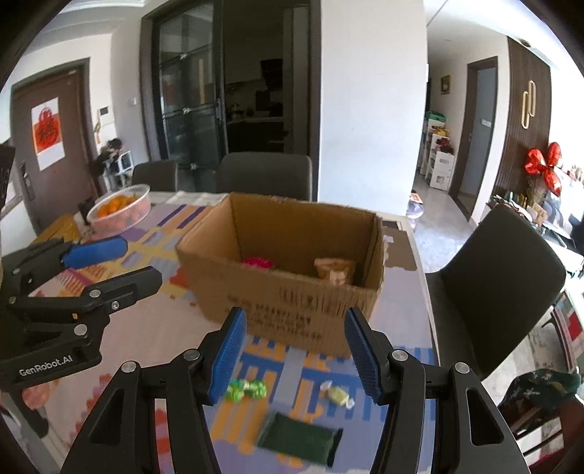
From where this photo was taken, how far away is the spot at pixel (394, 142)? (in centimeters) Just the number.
110.5
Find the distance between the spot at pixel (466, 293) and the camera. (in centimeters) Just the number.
55.6
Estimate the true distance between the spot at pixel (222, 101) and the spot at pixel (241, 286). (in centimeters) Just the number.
161.4
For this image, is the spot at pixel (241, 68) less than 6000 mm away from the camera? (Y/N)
Y.
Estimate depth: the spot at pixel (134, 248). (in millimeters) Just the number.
485
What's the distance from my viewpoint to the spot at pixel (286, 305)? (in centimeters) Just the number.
22.9
